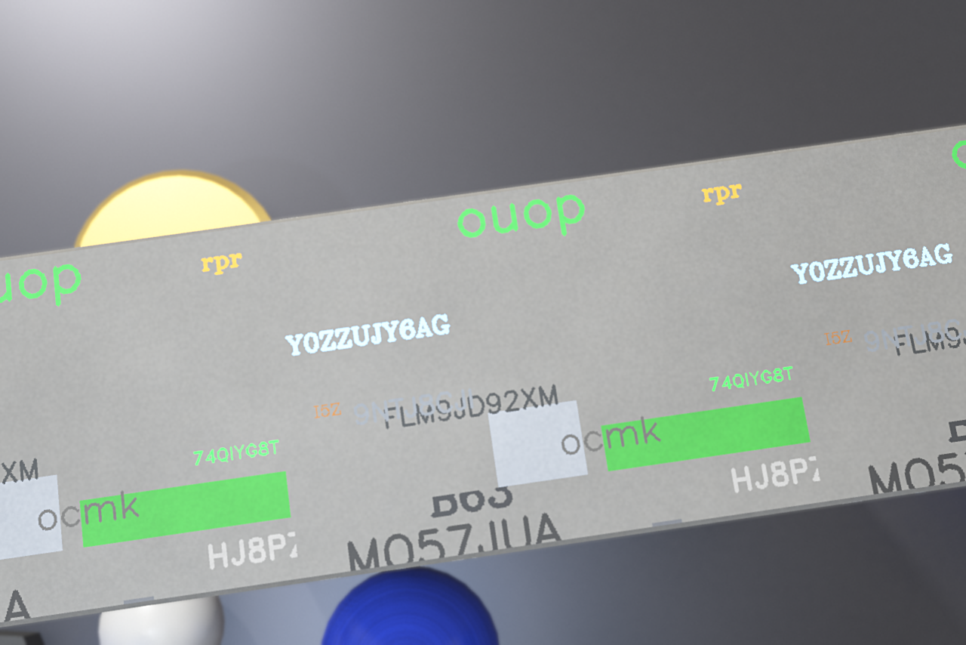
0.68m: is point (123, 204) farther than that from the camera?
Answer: no
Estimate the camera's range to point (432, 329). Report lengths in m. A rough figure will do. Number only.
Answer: 0.18
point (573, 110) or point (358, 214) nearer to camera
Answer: point (358, 214)
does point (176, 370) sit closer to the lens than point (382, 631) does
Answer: yes
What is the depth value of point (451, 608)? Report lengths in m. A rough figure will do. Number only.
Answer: 0.39
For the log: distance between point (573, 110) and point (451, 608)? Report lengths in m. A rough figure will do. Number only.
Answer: 0.22
